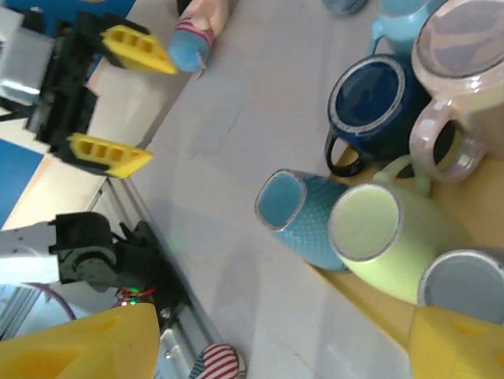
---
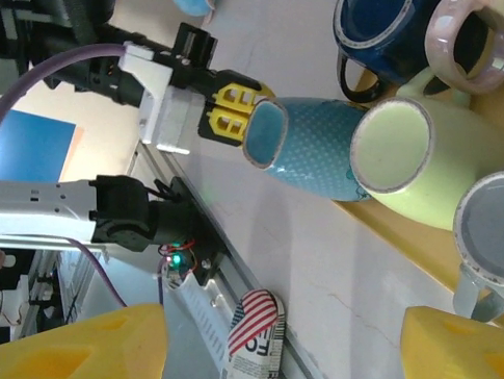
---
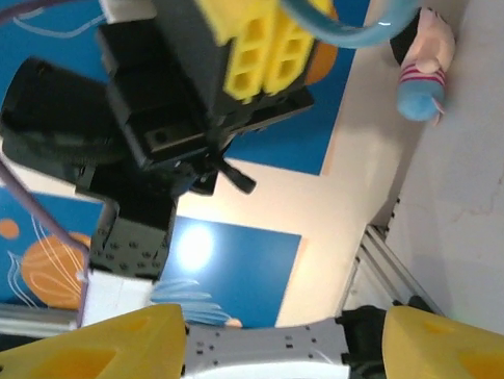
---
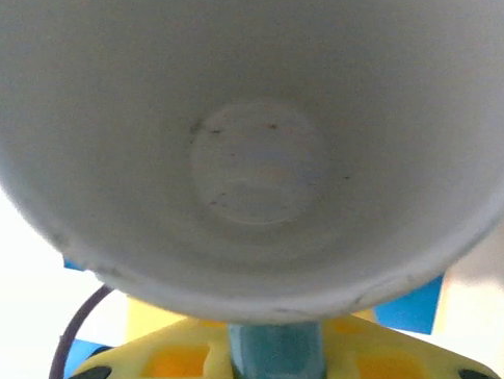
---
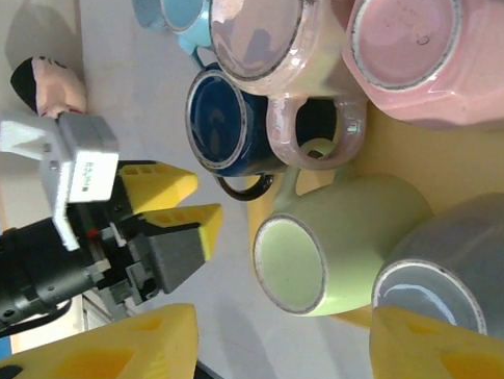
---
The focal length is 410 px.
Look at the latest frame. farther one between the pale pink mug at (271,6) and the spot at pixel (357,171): spot at pixel (357,171)
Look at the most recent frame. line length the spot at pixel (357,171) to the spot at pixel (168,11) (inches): 7.0
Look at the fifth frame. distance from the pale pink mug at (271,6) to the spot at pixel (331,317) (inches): 10.0
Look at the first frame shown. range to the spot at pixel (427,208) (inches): 10.3
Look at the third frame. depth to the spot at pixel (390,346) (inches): 3.5
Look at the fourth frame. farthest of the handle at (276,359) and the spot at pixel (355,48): spot at pixel (355,48)
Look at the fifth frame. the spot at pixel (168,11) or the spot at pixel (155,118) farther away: spot at pixel (155,118)
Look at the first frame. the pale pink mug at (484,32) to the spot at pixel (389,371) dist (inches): 10.4
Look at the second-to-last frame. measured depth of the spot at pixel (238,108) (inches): 5.4
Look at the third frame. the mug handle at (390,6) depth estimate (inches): 4.7
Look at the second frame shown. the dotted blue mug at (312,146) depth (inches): 11.3
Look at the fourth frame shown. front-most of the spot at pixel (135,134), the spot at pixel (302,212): spot at pixel (135,134)
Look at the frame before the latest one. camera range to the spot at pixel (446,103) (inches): 3.0
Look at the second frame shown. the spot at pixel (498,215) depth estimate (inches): 7.0
